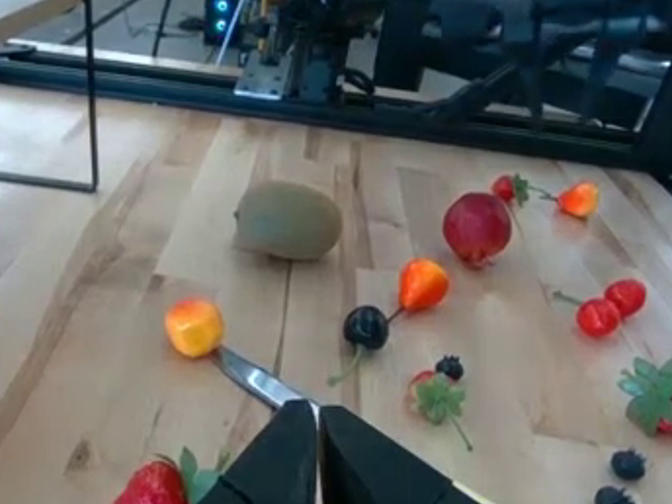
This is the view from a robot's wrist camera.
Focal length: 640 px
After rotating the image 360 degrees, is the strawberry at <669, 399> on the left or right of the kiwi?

right

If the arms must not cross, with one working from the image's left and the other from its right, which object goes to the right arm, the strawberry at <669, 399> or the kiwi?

the strawberry

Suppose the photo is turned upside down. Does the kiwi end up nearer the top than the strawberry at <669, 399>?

no

